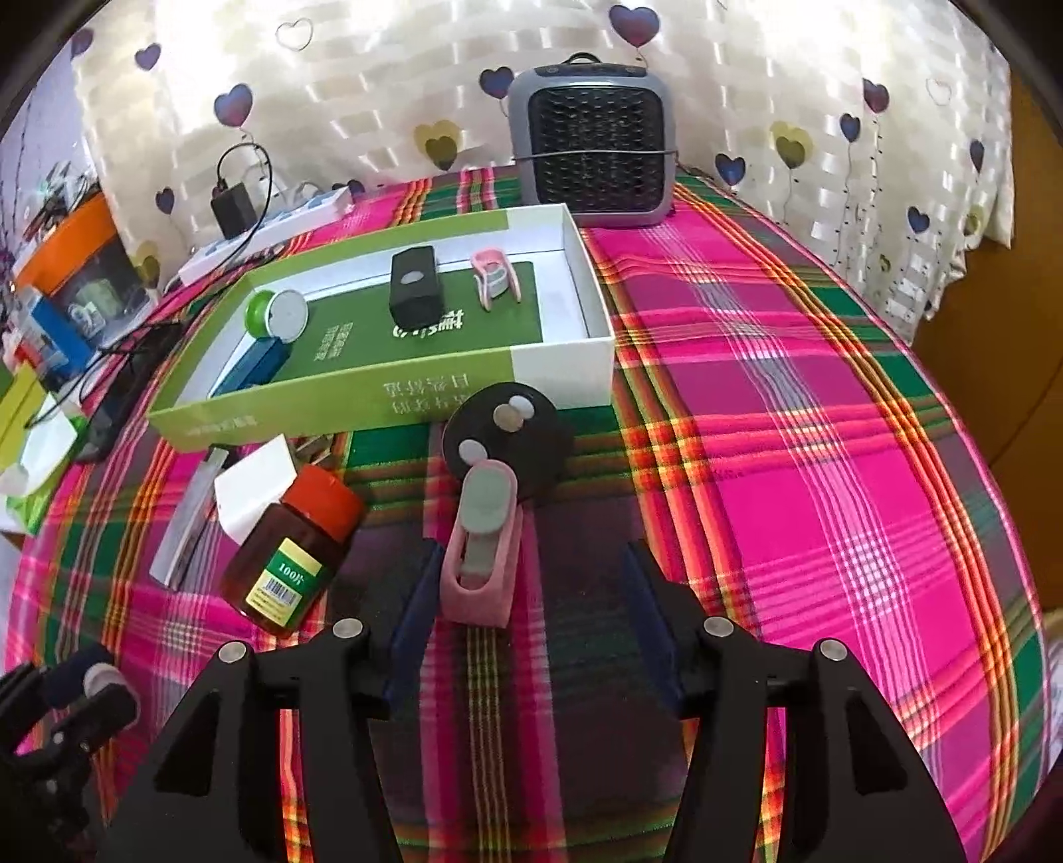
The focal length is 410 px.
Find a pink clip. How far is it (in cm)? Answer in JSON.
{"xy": [478, 582], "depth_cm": 10.8}
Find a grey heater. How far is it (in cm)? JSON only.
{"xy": [592, 130], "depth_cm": 21.3}
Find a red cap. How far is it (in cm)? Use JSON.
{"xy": [315, 496], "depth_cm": 11.9}
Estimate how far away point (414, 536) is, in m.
0.14
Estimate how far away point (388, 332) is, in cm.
21.1
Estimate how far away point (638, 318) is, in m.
0.20
